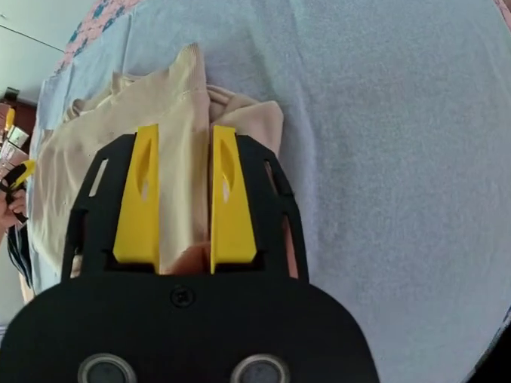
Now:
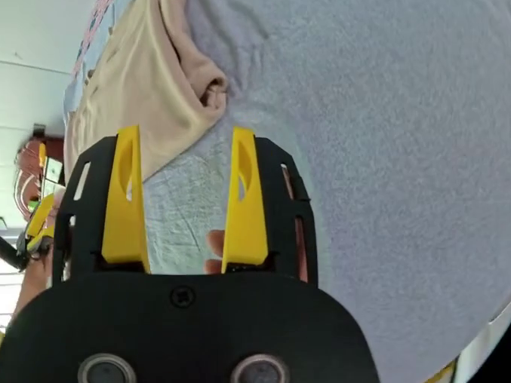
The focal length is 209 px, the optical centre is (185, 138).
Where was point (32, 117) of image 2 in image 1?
[6, 81]
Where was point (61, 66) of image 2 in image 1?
[50, 39]
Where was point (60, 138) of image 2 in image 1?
[31, 106]
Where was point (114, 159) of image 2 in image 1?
moved
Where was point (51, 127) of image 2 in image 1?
[25, 93]
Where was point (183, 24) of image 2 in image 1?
hidden
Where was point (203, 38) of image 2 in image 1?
hidden
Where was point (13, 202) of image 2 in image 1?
out of view
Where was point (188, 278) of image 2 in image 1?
on the gripper
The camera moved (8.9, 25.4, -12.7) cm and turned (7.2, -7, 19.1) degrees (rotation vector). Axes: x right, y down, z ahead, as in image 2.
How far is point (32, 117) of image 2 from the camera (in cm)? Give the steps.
Match in image 1: (6, 81)
Lens distortion: too large to triangulate
Estimated depth ~ 112.9 cm
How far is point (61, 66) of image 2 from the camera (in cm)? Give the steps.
Match in image 1: (50, 39)
Lens distortion: too large to triangulate
Estimated depth ~ 95.8 cm
